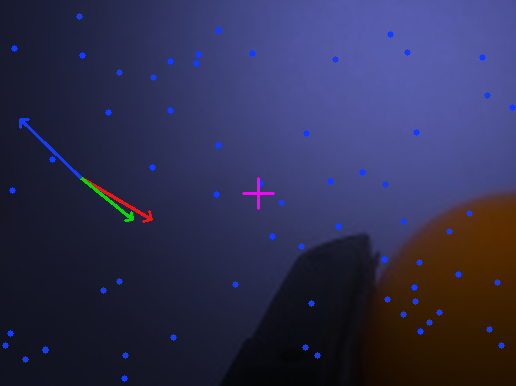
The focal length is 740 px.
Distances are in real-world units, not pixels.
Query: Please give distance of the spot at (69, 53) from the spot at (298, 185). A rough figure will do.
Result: 7 cm.
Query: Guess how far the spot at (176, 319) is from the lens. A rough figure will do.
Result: 18 cm.
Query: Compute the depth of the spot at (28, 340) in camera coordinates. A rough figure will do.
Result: 18 cm.
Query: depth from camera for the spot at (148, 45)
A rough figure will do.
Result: 23 cm.
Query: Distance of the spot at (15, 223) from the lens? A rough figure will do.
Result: 19 cm.
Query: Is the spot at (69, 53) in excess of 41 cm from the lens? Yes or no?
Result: No.
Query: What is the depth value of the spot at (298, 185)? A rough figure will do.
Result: 21 cm.
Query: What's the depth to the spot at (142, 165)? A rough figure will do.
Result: 21 cm.
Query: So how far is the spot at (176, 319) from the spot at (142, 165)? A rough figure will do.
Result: 4 cm.
